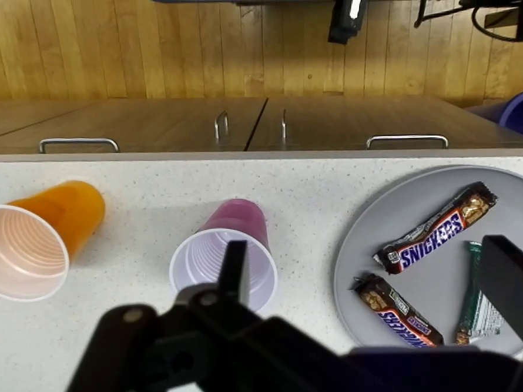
1. What's the overall length of the chocolate bar at pixel (471,203)?
approximately 13.2 cm
2. In the real world, how wide is the chocolate bar at pixel (471,203)?
approximately 2.9 cm
3. Depth estimate for the chocolate bar at pixel (471,203), please.
approximately 43.2 cm
